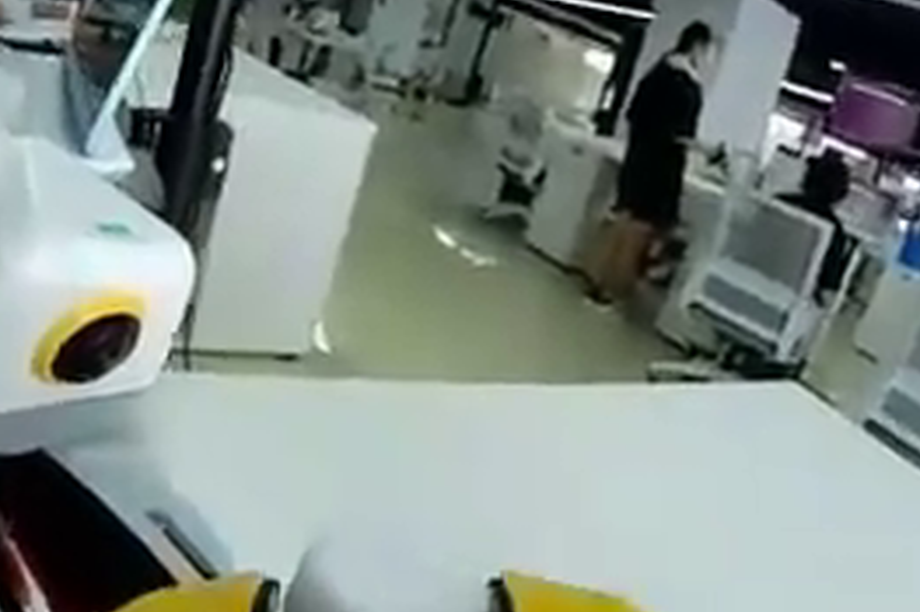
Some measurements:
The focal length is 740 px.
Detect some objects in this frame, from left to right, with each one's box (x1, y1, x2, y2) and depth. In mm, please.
- white cabinet: [147, 42, 378, 357]; 1988 mm
- white office chair: [479, 98, 549, 220]; 4762 mm
- white cabinet: [525, 126, 619, 266]; 4054 mm
- white office chair: [651, 189, 836, 381]; 2583 mm

